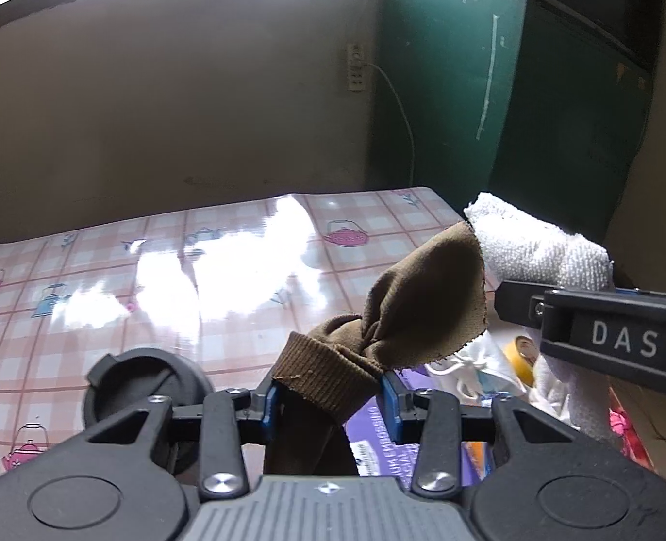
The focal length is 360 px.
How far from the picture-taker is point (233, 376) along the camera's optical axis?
0.315 meters

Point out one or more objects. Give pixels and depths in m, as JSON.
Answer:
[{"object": "brown knit sock", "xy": [406, 320], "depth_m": 0.142}, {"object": "towel", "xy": [536, 252], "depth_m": 0.133}]

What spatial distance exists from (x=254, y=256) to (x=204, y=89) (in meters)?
0.708

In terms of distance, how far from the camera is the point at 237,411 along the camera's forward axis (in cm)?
9.8

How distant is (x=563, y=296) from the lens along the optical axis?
0.310 ft

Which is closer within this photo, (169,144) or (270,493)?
(270,493)

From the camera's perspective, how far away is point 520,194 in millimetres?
780

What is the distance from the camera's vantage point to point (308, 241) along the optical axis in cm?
48.7

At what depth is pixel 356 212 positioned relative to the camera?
55.6cm

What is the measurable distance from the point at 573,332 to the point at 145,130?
3.555 ft

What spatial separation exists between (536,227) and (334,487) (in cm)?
13.9

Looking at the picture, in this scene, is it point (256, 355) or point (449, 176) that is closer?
point (256, 355)

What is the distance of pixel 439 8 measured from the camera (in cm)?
69.3

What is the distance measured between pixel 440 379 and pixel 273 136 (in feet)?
3.159

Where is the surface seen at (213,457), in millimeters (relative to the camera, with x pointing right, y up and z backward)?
(-26, -40, -67)

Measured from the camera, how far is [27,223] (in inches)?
32.78

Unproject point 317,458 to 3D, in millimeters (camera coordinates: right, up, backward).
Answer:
(-5, -66, -115)

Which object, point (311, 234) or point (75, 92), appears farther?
point (75, 92)
